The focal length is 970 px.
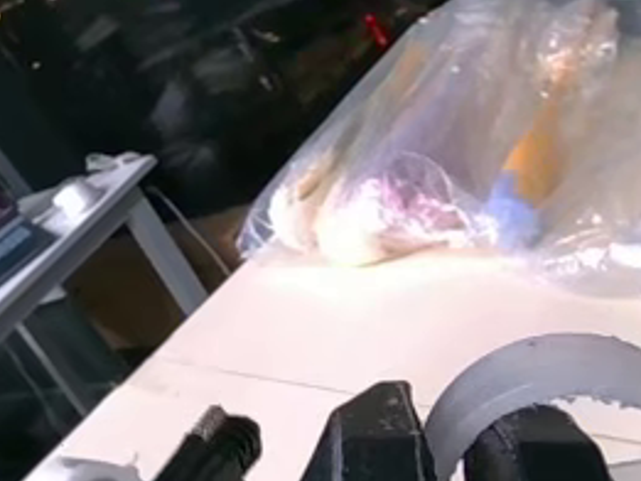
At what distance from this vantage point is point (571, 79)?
696 mm

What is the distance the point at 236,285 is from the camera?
819 mm

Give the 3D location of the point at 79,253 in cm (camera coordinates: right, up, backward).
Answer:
(-39.0, -2.2, -157.9)

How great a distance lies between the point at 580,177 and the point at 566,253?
7.2 centimetres

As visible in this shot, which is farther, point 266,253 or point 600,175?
point 266,253

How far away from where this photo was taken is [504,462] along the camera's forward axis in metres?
0.080

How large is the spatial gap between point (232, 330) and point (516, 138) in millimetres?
256

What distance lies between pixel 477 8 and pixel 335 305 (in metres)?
0.285

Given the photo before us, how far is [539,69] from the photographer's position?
722 mm

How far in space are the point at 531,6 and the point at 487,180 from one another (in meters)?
0.204

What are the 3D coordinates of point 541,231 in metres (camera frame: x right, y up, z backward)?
(0.132, 0.004, -0.588)

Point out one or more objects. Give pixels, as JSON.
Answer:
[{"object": "clear plunger flange", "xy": [593, 381]}]

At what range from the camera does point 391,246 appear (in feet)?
2.222

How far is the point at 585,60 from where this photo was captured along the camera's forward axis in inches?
27.68

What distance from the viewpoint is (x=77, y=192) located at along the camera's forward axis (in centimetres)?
169.4

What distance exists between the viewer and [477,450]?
88mm

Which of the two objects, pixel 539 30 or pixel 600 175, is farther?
pixel 539 30
